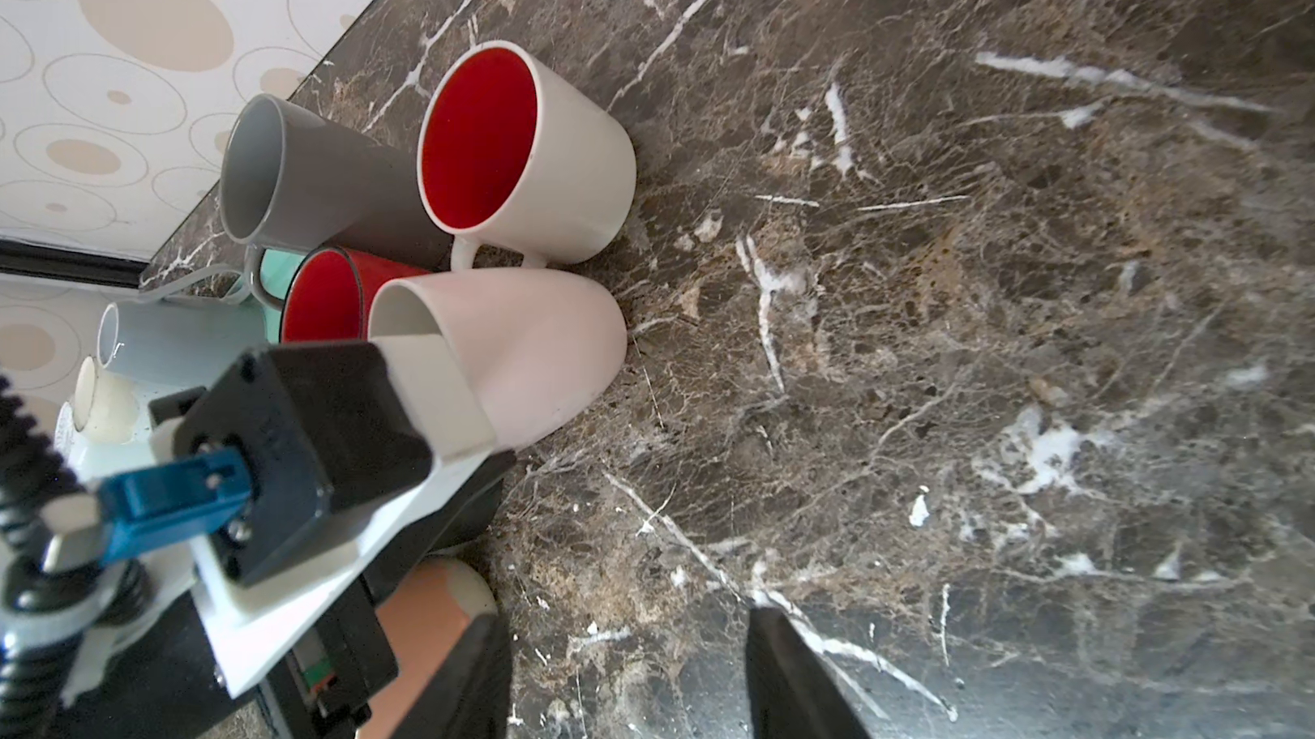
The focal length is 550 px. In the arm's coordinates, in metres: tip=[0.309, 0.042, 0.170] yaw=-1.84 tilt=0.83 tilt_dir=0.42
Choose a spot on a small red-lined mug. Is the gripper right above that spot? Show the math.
Small red-lined mug: at (323, 295)
Spot straight below the gripper: (843, 504)
Gap right in the image ≈ -0.282 m
Gap up in the image ≈ 0.103 m
Image right, in the arm's axes = (cos(yaw), sin(yaw)) = (cos(-1.84), sin(-1.84)) = (-0.266, -0.964)
Image up, in the arm's axes = (-sin(yaw), cos(yaw)) = (0.964, -0.266)
Move = gap right × image right + gap up × image up = -0.282 × (-0.266, -0.964) + 0.103 × (0.964, -0.266) = (0.174, 0.244) m
New position = tip + move = (0.309, 0.042) + (0.174, 0.244) = (0.483, 0.286) m
Length of the move = √(0.174² + 0.244²) = 0.300 m
Lined up (within 0.02 m)? 0.300 ≥ 0.02, so no
